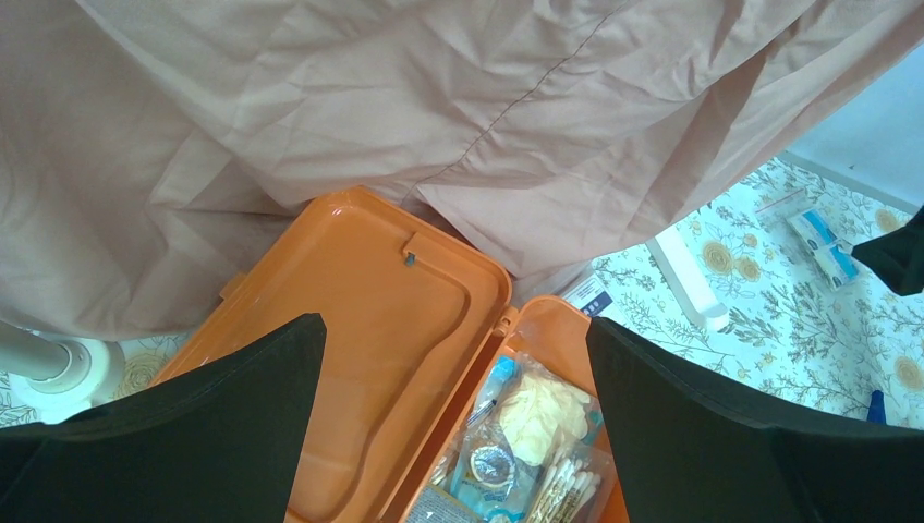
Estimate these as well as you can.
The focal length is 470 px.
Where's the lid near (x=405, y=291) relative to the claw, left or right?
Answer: Relative to my fingers, the lid near (x=405, y=291) is on my left.
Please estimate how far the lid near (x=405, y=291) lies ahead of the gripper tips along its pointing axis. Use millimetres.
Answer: The forward offset of the lid near (x=405, y=291) from the gripper's fingertips along the tool axis is 118mm.
